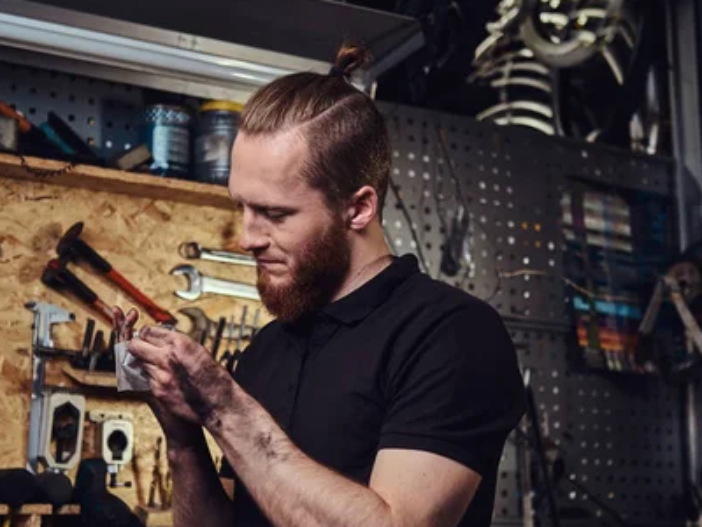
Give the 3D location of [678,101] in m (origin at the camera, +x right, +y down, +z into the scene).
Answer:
(1.02, -0.51, 4.15)

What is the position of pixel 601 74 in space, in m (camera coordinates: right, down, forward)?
(0.78, -0.59, 4.13)

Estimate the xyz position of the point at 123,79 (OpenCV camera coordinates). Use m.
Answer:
(-0.54, -0.44, 3.16)

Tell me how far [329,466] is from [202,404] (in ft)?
0.55

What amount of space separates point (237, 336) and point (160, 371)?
5.53 ft

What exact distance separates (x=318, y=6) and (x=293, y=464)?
164cm

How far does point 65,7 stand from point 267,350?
1.38m

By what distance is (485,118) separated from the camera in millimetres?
4014

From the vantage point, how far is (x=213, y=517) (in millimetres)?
1761

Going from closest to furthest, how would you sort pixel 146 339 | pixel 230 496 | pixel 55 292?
1. pixel 146 339
2. pixel 230 496
3. pixel 55 292

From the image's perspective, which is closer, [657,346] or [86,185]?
[86,185]

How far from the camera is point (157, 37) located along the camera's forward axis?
3.04m

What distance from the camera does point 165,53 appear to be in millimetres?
3032

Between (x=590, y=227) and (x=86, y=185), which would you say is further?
(x=590, y=227)

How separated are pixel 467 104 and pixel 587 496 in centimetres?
119

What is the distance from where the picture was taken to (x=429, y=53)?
355 cm

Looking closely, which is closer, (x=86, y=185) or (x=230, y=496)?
(x=230, y=496)

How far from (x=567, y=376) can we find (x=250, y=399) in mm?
2315

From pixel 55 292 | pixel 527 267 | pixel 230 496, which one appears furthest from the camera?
pixel 527 267

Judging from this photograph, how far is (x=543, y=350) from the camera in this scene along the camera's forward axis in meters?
3.70

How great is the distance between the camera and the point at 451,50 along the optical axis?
356 cm

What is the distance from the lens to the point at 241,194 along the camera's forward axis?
169 centimetres

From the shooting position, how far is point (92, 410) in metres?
3.03
